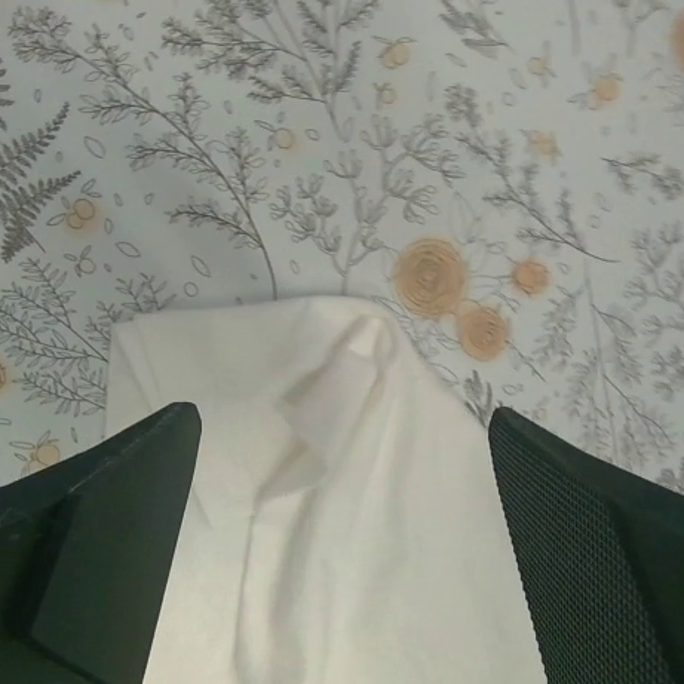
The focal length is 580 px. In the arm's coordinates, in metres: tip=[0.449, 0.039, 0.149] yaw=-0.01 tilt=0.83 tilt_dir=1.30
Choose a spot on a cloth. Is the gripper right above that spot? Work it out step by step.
Cloth: pixel (344, 570)
Spot straight below the gripper: (266, 365)
Gap right in the picture ≈ 0.039 m
Gap up in the picture ≈ -0.107 m
Picture right, in the arm's axes = (cos(yaw), sin(yaw)) = (cos(-0.01), sin(-0.01)) = (1.000, -0.010)
Picture up, in the arm's axes = (-sin(yaw), cos(yaw)) = (0.010, 1.000)
Move = gap right × picture right + gap up × picture up = 0.039 × (1.000, -0.010) + (-0.107) × (0.010, 1.000) = (0.038, -0.107) m
Target = tip + move = (0.449, 0.039) + (0.038, -0.107) = (0.487, -0.068) m
Length of the move = √(0.038² + (-0.107)²) = 0.114 m
Lined up (within 0.02 m)? 0.114 ≥ 0.02, so no
